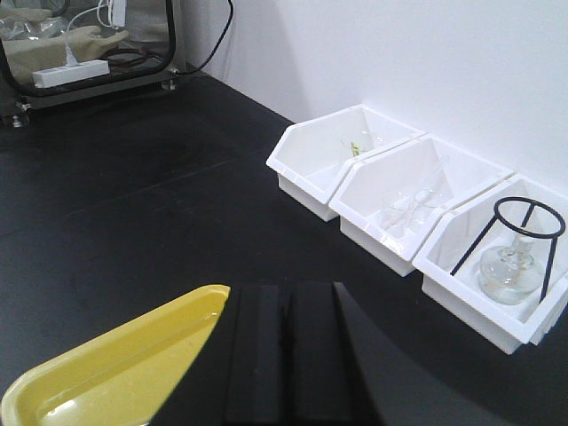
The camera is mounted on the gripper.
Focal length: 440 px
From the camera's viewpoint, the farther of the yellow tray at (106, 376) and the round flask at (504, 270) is the round flask.
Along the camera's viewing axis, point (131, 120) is 1.002 m out.
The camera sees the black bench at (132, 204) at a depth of 0.743 m.
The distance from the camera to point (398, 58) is 0.756 m.
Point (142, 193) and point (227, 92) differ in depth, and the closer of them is point (142, 193).
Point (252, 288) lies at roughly 0.112 m from the camera.
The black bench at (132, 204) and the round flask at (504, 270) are 0.575 m apart.
